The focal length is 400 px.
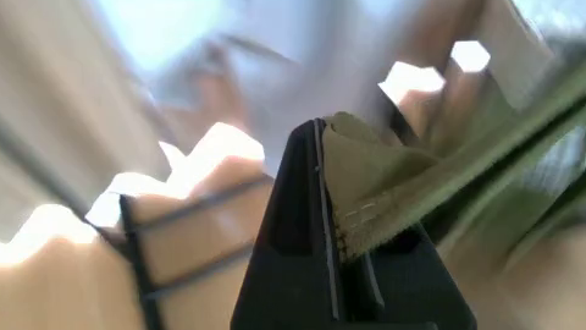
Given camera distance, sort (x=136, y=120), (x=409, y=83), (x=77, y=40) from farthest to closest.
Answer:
1. (x=409, y=83)
2. (x=136, y=120)
3. (x=77, y=40)

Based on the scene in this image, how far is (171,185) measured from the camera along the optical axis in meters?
1.037

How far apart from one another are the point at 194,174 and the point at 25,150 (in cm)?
38.3

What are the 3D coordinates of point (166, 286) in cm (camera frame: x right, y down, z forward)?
(-28.8, 27.3, 91.0)

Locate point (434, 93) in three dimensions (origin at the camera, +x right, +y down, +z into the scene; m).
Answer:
(0.407, -0.210, 1.155)

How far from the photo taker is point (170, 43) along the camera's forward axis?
0.532 m

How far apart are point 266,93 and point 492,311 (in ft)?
2.256

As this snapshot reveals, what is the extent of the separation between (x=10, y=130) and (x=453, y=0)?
1.015m

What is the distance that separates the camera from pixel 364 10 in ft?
1.171

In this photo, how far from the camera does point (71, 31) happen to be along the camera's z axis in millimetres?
628

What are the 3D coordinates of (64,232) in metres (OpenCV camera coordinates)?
(-0.571, 0.168, 0.993)

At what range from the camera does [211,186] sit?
1.034m

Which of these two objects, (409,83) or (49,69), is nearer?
(49,69)

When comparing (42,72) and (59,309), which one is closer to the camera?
(42,72)

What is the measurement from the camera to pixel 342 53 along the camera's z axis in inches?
16.54

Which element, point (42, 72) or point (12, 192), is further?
point (12, 192)

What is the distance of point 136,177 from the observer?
3.370 ft

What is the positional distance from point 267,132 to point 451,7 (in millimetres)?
643

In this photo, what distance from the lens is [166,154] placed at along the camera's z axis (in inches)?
37.77

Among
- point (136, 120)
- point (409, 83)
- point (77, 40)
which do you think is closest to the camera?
point (77, 40)

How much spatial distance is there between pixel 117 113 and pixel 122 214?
0.301m

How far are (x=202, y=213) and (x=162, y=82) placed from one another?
1.534 feet

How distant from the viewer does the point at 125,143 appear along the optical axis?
903 millimetres
